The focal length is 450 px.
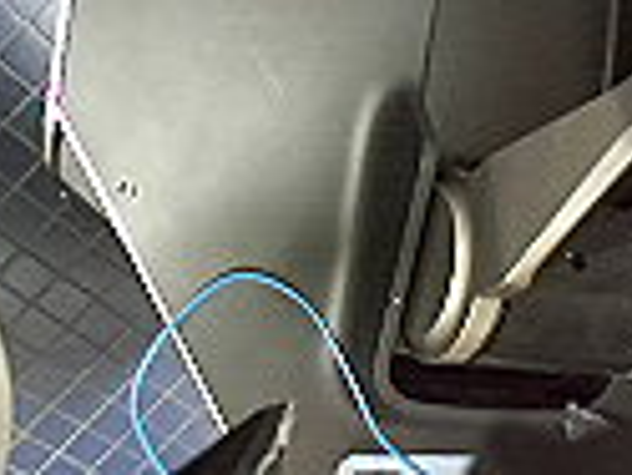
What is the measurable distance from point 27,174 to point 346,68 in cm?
44.2

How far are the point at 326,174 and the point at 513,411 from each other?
0.227 meters

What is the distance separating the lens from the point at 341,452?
0.335 m

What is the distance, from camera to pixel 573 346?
0.842ft

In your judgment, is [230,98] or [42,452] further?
[42,452]

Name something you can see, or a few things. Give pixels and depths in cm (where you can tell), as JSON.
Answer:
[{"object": "thin blue cable", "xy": [245, 275]}, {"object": "grey robot panel", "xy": [240, 154], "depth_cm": 29.9}]

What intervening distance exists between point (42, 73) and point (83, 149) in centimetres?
33.9

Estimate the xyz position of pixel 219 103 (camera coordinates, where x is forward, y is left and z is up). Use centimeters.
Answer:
(29.4, 6.0, 8.5)

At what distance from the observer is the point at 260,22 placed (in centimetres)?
29.5

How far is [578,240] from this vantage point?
0.641 ft

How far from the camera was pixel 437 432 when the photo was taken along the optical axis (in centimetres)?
33.9

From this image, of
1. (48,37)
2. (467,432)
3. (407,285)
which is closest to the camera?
(407,285)

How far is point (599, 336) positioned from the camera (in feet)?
0.839

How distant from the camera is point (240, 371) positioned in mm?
312

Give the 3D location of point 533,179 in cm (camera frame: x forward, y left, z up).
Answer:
(21.5, -10.7, 2.9)

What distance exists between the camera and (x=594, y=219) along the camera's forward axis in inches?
7.52

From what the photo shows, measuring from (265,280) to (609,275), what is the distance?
7.88 inches

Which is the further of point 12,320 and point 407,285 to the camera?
point 12,320
